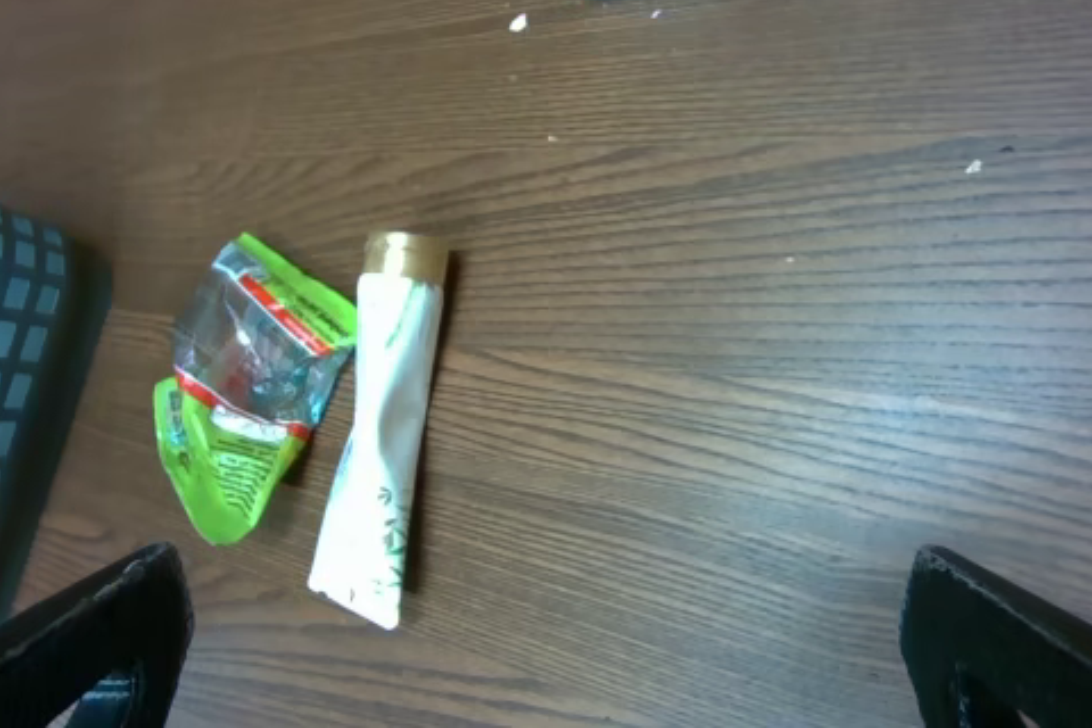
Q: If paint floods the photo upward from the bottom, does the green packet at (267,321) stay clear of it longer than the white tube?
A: yes
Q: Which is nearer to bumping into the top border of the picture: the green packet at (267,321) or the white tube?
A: the green packet
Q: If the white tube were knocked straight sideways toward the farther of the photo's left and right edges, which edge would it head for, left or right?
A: right
